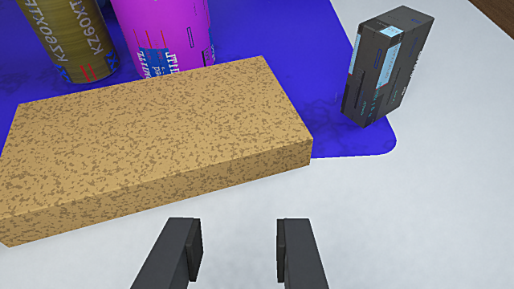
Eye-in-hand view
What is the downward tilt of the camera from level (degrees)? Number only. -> 47
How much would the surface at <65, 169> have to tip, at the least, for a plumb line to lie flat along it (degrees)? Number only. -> 90
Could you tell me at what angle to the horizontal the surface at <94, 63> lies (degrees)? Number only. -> 90
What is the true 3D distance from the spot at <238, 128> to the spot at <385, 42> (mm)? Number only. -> 100
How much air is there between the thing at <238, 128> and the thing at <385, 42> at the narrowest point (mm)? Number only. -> 44
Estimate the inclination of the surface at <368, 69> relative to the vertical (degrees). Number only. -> 0
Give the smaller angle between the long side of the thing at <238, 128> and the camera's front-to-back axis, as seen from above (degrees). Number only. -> 75
